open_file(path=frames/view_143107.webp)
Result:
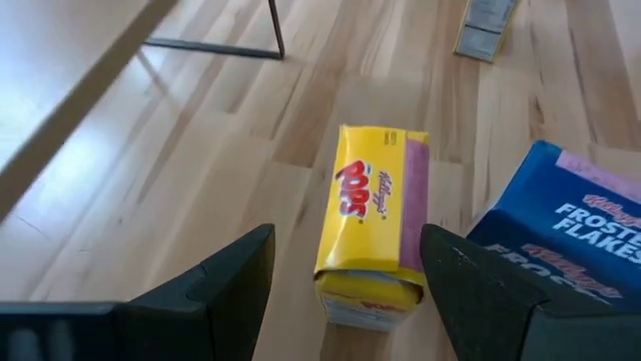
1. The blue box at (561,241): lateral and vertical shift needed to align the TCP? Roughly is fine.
Shift it 7 centimeters right and 0 centimeters down.
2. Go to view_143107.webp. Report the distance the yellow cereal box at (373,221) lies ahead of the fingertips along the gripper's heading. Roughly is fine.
Close to 1 centimeter.
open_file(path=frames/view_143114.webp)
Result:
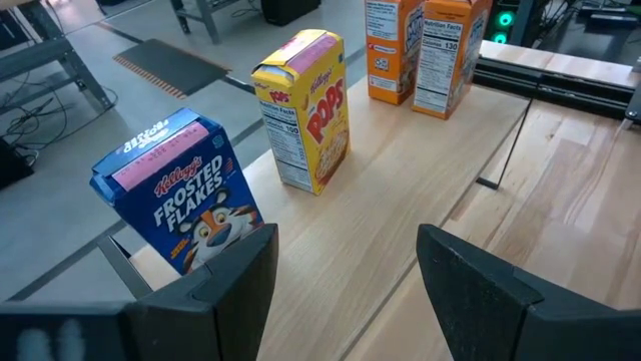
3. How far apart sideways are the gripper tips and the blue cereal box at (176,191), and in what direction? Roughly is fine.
10 centimeters left to line up with the blue cereal box at (176,191).
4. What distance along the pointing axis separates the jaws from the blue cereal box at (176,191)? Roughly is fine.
It's 8 centimeters.
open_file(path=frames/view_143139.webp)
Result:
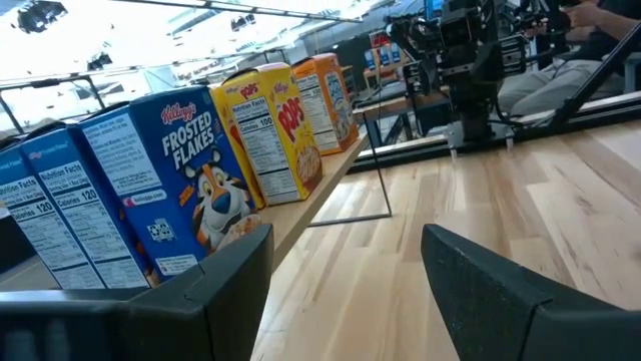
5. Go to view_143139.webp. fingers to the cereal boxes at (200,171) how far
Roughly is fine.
Around 13 centimeters, I'd say.
